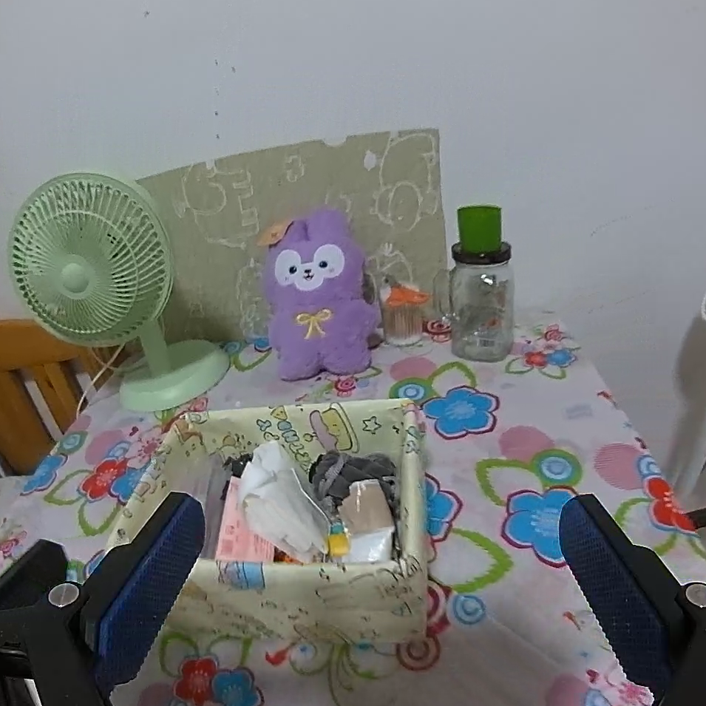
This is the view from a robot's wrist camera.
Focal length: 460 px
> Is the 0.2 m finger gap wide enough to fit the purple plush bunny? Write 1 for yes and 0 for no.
1
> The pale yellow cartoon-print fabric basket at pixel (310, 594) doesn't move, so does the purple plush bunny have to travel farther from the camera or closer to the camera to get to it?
Closer.
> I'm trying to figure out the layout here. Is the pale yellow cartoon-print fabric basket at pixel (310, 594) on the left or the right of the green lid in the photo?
Left.
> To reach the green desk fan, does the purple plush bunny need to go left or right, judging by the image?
Left.
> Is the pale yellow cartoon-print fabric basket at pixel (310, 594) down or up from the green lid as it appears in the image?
Down.
